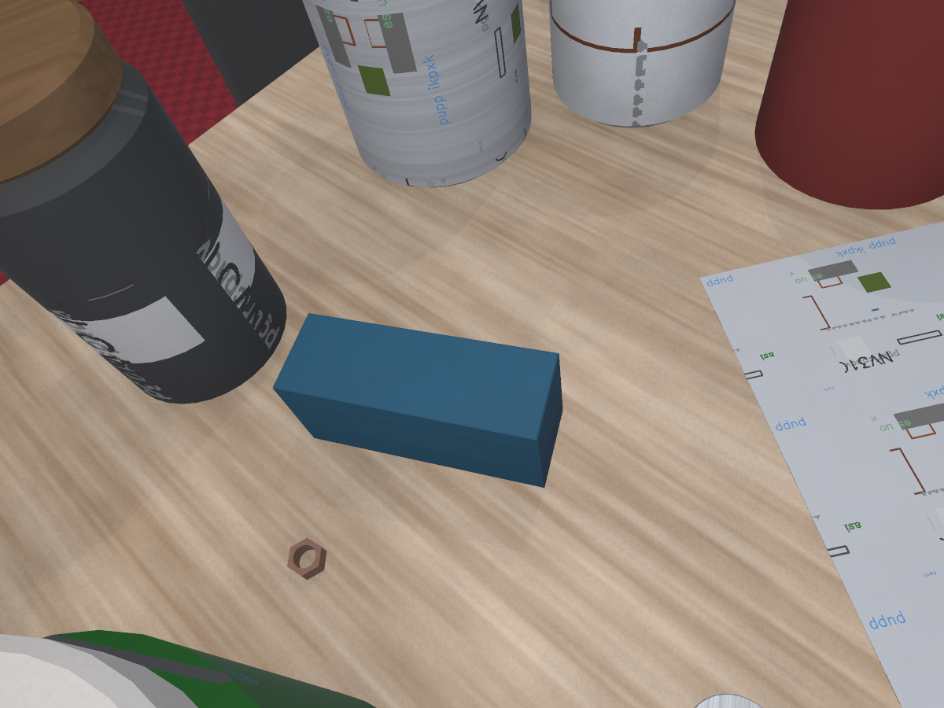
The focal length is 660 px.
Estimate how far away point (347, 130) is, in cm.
30.1
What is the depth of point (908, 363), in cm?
20.2
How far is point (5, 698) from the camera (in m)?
0.074
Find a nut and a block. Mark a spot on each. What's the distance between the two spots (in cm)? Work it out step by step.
Nut: pixel (298, 553), depth ~ 19.6 cm
Block: pixel (425, 396), depth ~ 18.0 cm
Gap across the image ~ 6.1 cm
Depth gap = 19.6 - 18.0 = 1.6 cm
Distance = sqrt(gap across the image**2 + depth gap**2) = sqrt(6.1**2 + 1.6**2) = 6.3 cm
